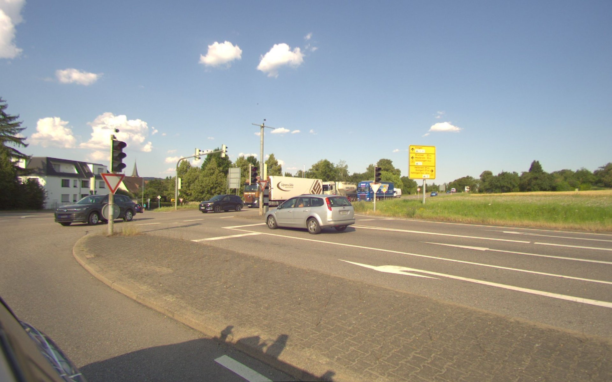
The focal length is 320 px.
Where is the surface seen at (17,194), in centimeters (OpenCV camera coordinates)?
(-4383, 69, 4908)

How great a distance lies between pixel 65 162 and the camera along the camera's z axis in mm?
65495

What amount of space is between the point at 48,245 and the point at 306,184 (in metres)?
39.4

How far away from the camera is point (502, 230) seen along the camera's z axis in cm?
1278

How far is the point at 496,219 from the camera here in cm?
1489

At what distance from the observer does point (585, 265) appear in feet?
21.6

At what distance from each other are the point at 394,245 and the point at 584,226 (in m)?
8.37

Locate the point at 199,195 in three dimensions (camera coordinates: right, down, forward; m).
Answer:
(-19.04, 1.01, 59.54)

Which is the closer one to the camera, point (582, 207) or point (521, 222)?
point (521, 222)

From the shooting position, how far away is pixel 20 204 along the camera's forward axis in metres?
50.8

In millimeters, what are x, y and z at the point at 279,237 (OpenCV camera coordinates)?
(-784, 1675, 11476)

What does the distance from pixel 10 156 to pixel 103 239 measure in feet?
184

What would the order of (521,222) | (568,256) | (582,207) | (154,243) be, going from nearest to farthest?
(568,256) < (154,243) < (521,222) < (582,207)

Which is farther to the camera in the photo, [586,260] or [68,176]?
[68,176]

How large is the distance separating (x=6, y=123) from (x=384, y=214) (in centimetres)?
5988

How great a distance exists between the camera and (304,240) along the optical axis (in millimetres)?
10601

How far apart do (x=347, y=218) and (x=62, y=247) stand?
9286 millimetres

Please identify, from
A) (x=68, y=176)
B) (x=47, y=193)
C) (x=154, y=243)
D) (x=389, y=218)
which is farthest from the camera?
(x=68, y=176)

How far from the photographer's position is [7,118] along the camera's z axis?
50.3 m

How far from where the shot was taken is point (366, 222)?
56.4ft

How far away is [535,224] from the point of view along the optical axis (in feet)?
43.7

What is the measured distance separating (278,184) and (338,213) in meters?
30.5

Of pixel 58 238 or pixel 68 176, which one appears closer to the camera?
pixel 58 238
